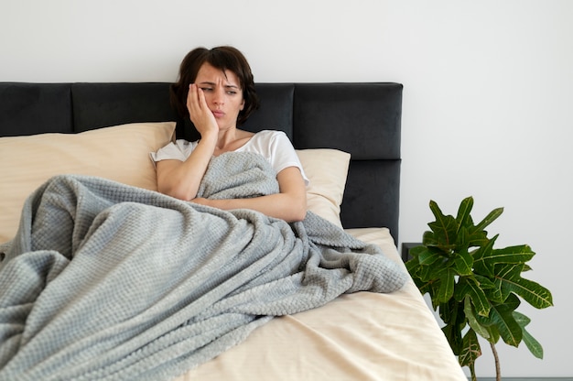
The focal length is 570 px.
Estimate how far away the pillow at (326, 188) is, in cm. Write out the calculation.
Edges: (335, 149), (335, 224)
Real span ≈ 26.2 cm
Apparent span = 224 - 149 = 75 px
Depth = focal length · real span / apparent span = 570 · 26.2 / 75 = 199.1 cm
